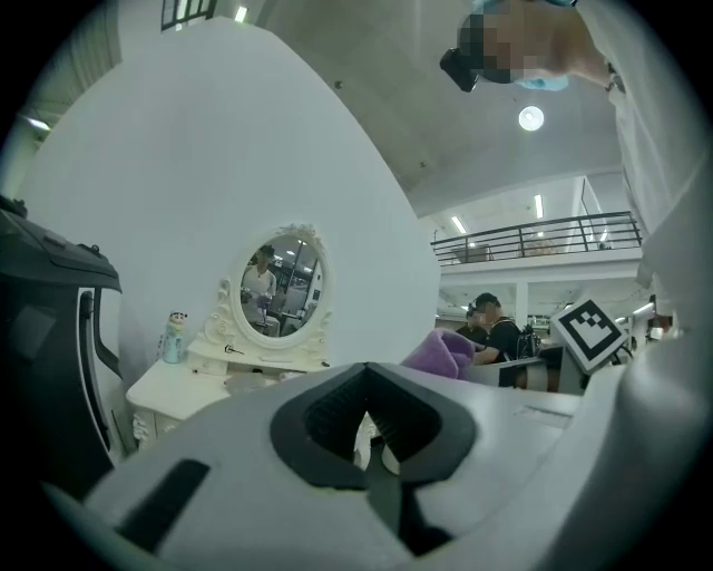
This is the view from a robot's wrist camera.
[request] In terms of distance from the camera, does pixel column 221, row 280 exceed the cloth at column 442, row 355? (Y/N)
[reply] Y
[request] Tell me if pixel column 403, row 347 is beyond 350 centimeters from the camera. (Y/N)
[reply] N
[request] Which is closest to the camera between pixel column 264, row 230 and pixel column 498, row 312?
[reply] pixel column 264, row 230
